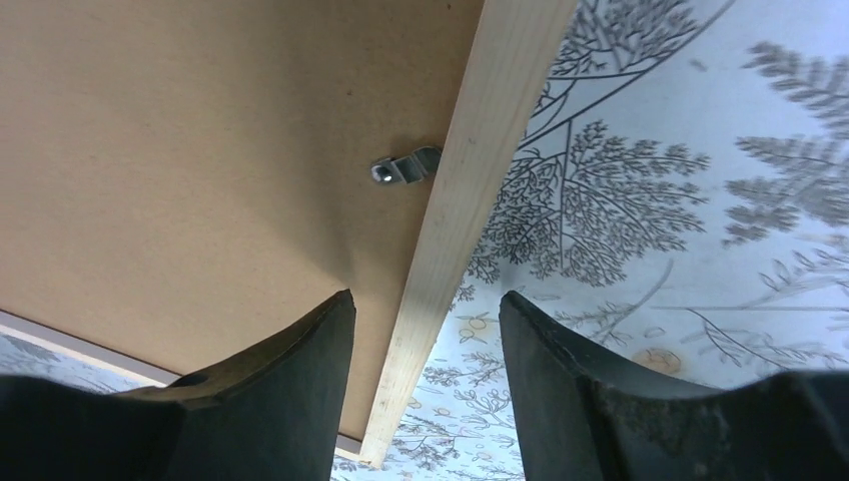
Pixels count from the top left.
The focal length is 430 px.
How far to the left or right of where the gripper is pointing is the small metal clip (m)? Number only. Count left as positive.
0.005

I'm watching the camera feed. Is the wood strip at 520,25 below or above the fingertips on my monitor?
Above.

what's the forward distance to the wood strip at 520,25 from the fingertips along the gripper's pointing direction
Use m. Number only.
0.007

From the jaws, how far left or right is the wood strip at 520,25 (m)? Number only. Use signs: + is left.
-0.019

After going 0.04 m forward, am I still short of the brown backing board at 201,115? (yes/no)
No.

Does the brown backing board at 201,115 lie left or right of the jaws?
left

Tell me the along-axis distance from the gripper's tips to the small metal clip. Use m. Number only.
0.009

